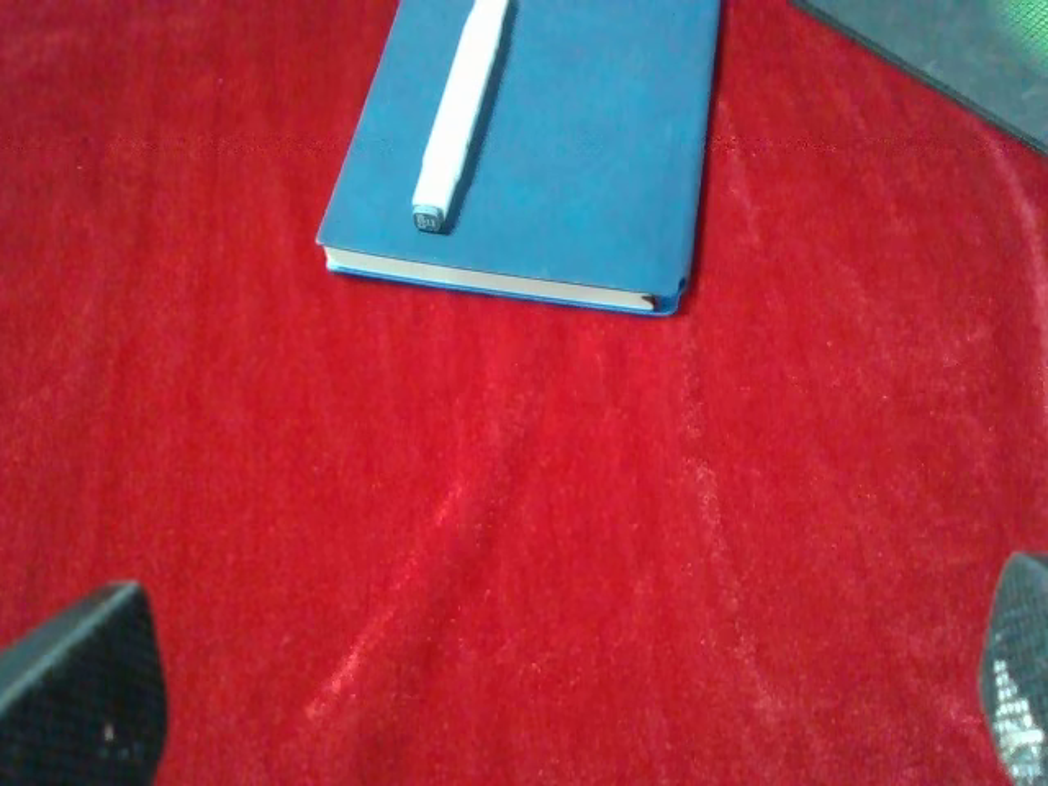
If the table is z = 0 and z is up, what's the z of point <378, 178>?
18 mm

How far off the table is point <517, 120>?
17 mm

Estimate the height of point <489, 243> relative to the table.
16 mm

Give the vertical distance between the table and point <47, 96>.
0 mm

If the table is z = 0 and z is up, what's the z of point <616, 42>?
17 mm

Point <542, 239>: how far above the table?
15 mm

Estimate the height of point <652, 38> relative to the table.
16 mm

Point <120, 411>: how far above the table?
0 mm

